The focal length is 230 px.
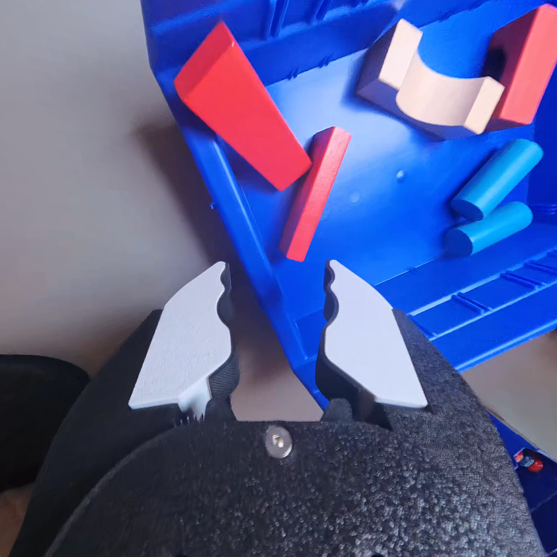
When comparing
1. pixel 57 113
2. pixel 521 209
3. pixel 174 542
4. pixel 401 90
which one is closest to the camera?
pixel 174 542

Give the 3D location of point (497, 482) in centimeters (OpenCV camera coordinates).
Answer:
(4.4, 4.1, 4.7)

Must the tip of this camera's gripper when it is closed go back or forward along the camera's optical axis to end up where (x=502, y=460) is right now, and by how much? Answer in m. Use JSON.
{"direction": "back", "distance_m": 0.094}

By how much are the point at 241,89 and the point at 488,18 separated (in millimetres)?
211

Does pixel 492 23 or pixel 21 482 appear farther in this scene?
pixel 21 482

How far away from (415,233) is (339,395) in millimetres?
205

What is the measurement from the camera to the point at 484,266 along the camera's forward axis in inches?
8.13

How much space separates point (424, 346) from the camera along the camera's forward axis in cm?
7.6

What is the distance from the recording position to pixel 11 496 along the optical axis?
211 millimetres

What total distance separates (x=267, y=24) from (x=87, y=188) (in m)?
0.146

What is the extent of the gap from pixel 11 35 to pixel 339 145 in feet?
0.627

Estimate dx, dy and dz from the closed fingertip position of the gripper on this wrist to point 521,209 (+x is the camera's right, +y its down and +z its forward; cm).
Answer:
(21.2, -5.2, 6.0)

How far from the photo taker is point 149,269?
0.187 meters

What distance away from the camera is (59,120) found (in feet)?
0.469

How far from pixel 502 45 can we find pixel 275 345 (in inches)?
11.60

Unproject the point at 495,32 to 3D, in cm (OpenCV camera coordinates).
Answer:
(15.8, -17.9, 17.0)

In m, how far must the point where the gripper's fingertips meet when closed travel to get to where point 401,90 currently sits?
0.152

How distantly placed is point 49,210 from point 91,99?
0.077m

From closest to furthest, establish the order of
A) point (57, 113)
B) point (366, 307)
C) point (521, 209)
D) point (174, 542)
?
point (174, 542)
point (366, 307)
point (57, 113)
point (521, 209)

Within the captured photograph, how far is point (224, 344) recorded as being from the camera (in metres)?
0.077

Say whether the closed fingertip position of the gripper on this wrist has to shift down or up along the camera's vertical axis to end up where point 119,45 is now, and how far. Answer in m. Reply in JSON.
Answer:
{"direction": "up", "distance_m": 0.128}

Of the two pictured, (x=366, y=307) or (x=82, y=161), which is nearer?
(x=366, y=307)

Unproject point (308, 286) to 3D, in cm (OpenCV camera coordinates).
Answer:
(2.8, 0.8, 22.2)

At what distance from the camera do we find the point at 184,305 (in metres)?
0.094

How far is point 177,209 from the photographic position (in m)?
0.175

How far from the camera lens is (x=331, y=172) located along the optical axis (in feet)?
0.518

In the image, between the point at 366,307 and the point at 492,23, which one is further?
the point at 492,23
